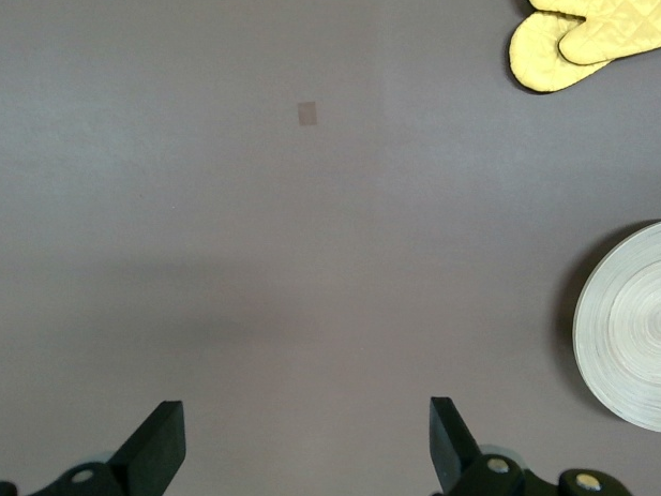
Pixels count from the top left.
How far does point (333, 446) lie from the point of view of this shot? In mm, please. Number only.
Answer: 608
So how far away from us is point (622, 472) in this picture? In mm, please. Number only.
Answer: 605
So how far away from us is point (199, 221) in this picture? In mm, please. Number only.
Answer: 569
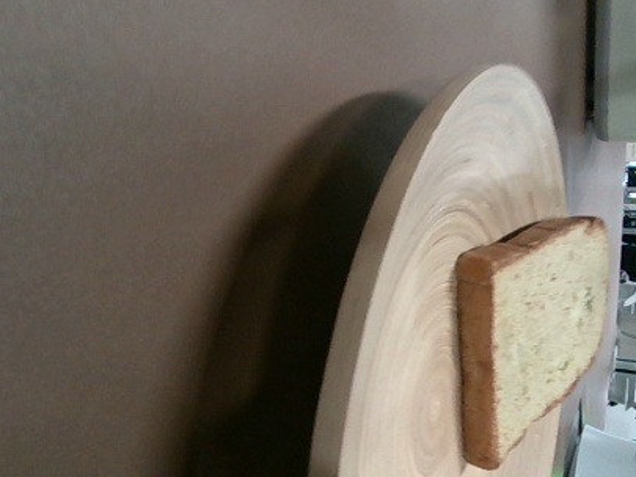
How far does point (206, 220) lie from the point of view of this shot? In mm, please. Number only.
Answer: 160
So how far away from us is point (460, 451) in this picture? In mm, please. Number only.
Answer: 300
So how far away from us is point (307, 134) in this picture? In mm, please. Number only.
Answer: 197
